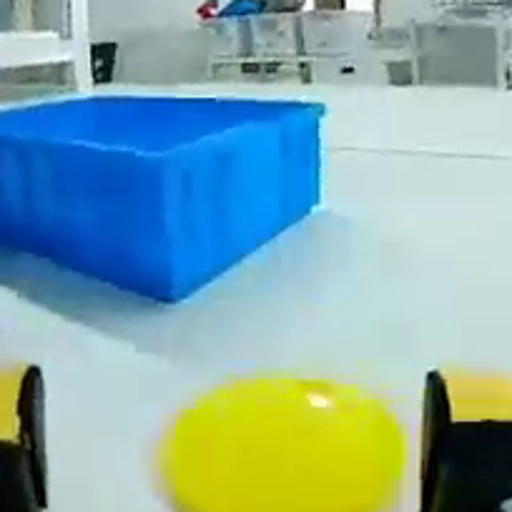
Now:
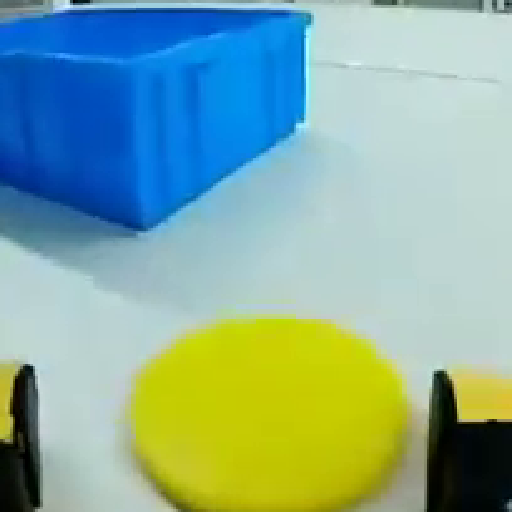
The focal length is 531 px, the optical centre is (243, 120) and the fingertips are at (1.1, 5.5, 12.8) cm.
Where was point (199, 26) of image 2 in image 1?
[220, 114]
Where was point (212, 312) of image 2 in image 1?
[236, 372]
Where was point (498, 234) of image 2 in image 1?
[499, 301]
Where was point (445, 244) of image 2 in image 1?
[450, 312]
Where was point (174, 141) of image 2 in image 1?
[198, 222]
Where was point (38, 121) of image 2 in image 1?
[72, 202]
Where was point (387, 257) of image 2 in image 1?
[397, 324]
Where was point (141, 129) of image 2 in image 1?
[167, 210]
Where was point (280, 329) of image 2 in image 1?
[299, 386]
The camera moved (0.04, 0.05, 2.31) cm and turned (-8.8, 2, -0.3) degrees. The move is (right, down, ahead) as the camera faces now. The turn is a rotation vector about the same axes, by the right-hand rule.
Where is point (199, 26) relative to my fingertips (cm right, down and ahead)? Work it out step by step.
Same point in image 1: (220, 114)
Lens distortion: small
Corrected for the turn = (220, 114) rotated by (8.8, -2, 0.3) degrees = (201, 31)
Shift in y = 31 - 26 = 5 px, too small to triangulate
Depth ≈ 35.7 cm
Right of the camera = (x - centre x) · depth / focal length = (199 - 243) · 35.7 / 531 = -3.0 cm
Down from the camera = (y - centre y) · depth / focal length = (26 - 120) · 35.7 / 531 = -6.3 cm
Offset = (right, down, depth) - fingertips = (-3.0, -6.3, 35.7) - (1.1, 5.5, 12.8) = (-4.1, -11.8, 22.9) cm
Between the fingers? no
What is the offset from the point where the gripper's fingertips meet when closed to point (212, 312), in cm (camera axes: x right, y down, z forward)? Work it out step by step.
Same point in image 1: (236, 372)
Lens distortion: too large to triangulate
Depth ≈ 16.7 cm
Right of the camera ≈ -1.0 cm
Down from the camera ≈ 6.4 cm
Offset = (right, down, depth) - fingertips = (-1.0, 6.4, 16.7) - (1.1, 5.5, 12.8) = (-2.1, 0.9, 3.9) cm
Between the fingers? no
